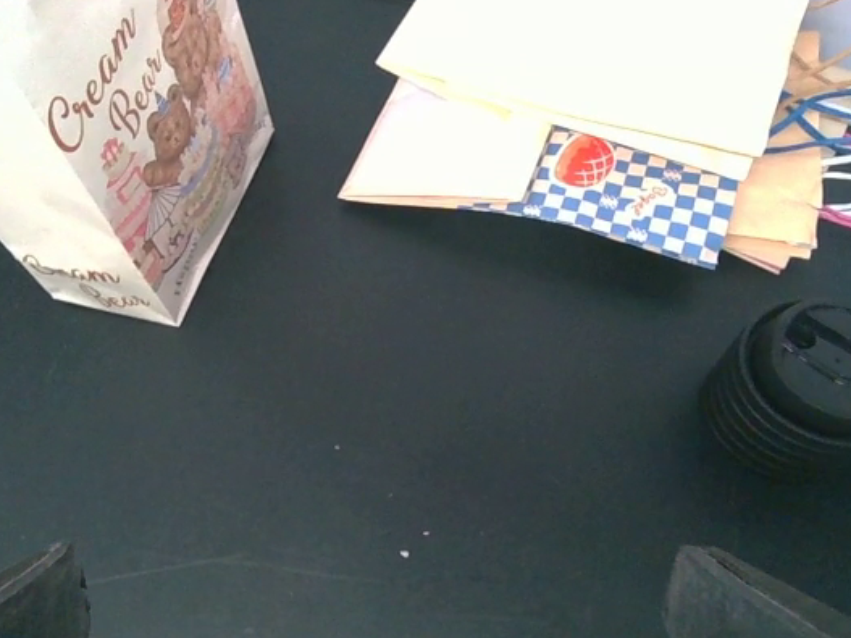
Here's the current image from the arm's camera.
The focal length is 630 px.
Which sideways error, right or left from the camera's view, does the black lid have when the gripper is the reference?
Right
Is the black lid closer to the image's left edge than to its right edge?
No
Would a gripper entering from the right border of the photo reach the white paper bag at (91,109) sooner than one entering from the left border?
No
